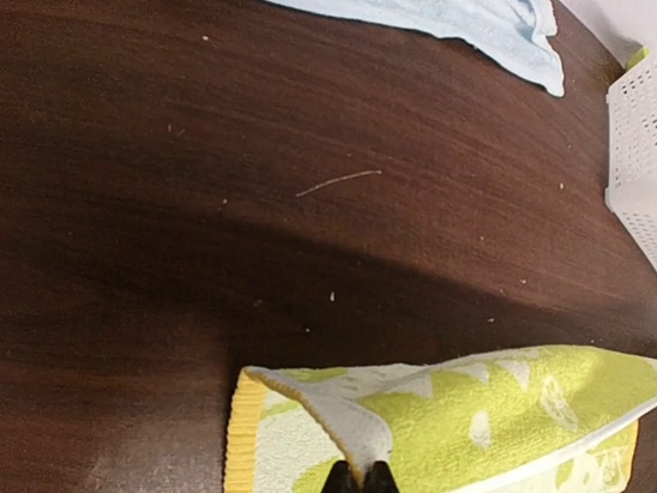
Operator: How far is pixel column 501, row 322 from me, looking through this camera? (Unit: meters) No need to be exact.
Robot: Maybe 0.26 m.
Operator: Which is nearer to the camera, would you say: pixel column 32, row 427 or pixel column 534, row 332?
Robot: That would be pixel column 32, row 427.
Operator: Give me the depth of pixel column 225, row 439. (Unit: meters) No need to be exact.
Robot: Somewhere near 0.17 m.
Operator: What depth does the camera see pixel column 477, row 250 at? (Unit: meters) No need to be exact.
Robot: 0.26 m or so.
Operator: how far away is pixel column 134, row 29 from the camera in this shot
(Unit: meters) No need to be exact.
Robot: Roughly 0.17 m from the viewpoint.
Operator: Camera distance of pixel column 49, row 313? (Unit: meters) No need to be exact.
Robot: That's 0.14 m.
